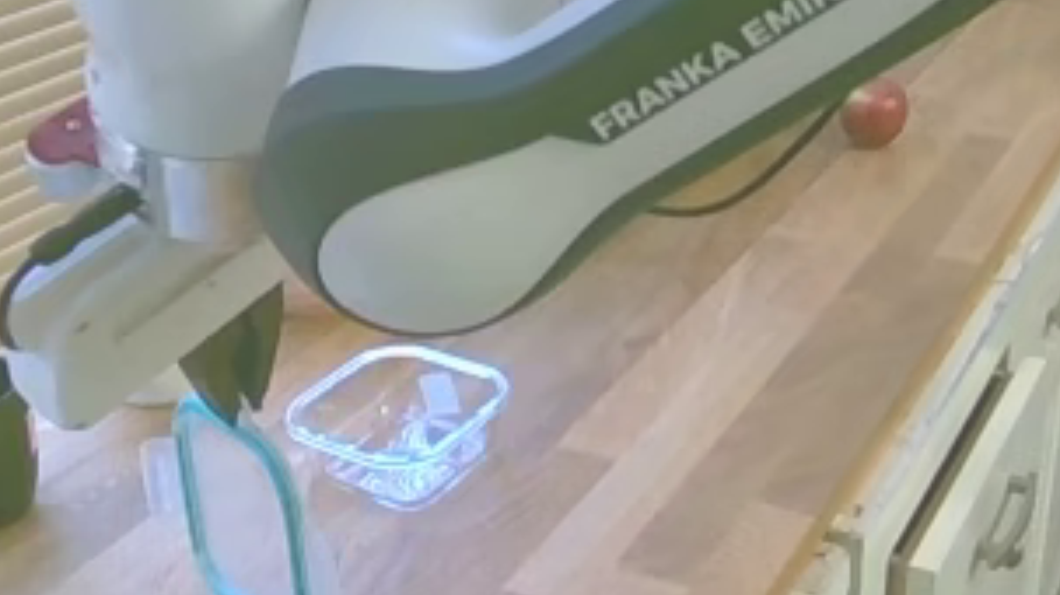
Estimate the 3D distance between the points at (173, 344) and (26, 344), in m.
0.064
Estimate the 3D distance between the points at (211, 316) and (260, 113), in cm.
13.1
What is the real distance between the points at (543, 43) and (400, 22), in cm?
5.1
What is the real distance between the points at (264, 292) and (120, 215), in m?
0.119
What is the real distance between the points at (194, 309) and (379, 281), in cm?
19.5
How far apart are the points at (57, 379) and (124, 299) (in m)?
0.040
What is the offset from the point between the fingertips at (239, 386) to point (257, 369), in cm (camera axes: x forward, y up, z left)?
-2.1, 1.0, -1.3
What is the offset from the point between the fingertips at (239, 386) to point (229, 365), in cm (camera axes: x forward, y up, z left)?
-4.6, 1.3, -0.5
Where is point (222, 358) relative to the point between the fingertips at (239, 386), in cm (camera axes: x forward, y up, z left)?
-5.6, 1.7, -0.4
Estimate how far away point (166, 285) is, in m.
0.546
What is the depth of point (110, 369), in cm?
54.4
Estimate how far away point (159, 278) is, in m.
0.534
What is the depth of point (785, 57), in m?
0.362
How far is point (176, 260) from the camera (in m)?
0.537
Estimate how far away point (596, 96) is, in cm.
36.5
